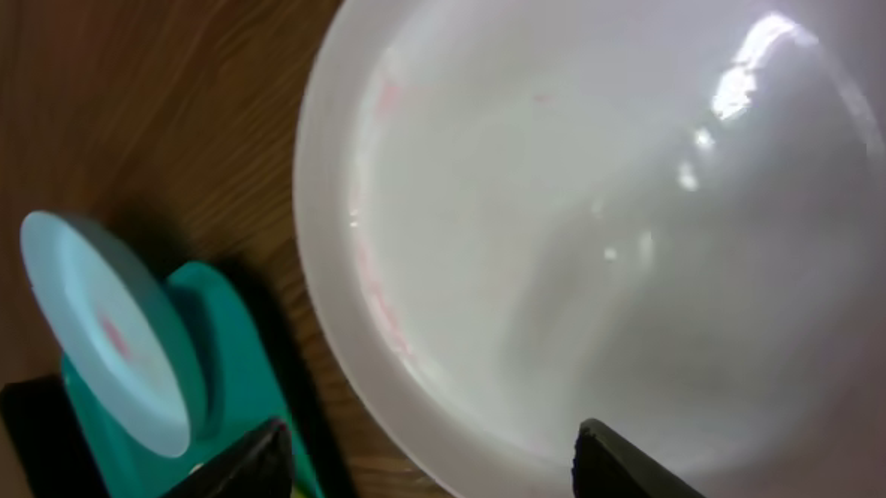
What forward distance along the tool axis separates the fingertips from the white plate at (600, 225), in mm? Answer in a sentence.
The approach-axis offset between the TCP and the white plate at (600, 225) is 58 millimeters.

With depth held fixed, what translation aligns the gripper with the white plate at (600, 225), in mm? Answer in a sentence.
To point right at the white plate at (600, 225), I need to shift 48 millimeters right and 25 millimeters up.

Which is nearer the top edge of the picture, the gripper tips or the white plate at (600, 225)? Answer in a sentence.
The white plate at (600, 225) is closer to the top edge than the gripper tips.

